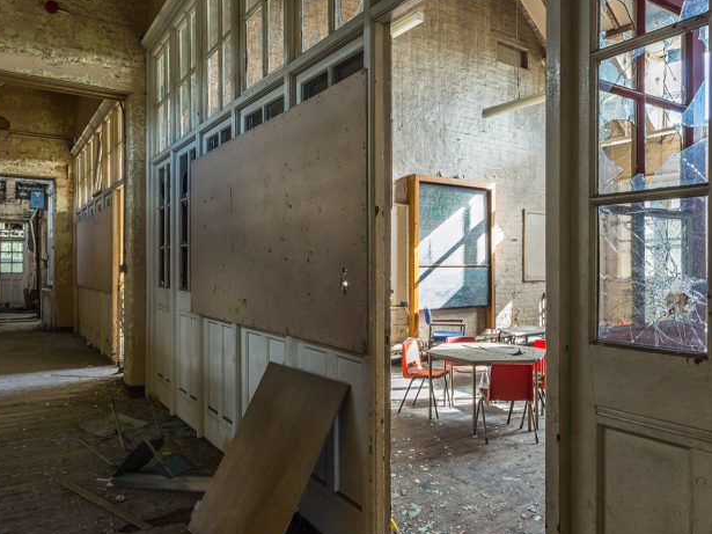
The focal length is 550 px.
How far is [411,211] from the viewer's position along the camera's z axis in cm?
793

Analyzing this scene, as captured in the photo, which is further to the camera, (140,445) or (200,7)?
(200,7)

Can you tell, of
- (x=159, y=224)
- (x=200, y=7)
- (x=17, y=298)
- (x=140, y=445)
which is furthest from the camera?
(x=17, y=298)

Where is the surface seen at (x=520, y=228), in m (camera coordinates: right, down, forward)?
(2.81, -0.65, 9.37)

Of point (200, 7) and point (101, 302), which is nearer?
point (200, 7)

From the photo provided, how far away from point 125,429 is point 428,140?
5.69m

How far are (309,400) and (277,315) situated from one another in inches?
24.6

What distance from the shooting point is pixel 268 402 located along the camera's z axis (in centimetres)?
326

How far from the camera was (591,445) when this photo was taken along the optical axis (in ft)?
5.58

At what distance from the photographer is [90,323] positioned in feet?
32.9

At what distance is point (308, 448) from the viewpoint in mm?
2739

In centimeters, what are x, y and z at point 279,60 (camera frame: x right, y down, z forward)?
(-49, -131, 351)

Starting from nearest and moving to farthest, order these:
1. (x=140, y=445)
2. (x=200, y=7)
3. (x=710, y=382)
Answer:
(x=710, y=382), (x=140, y=445), (x=200, y=7)

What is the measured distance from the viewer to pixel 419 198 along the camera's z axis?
802 centimetres

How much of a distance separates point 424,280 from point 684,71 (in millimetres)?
6607

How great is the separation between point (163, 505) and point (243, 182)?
84.2 inches

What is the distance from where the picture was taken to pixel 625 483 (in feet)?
5.31

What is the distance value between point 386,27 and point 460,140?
6291mm

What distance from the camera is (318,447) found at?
2.68 meters

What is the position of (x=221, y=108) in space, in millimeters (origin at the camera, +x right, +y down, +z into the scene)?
(-1048, -1235, 4288)

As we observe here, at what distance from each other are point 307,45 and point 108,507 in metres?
3.05

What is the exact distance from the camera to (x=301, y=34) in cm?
325

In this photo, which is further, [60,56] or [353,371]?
[60,56]
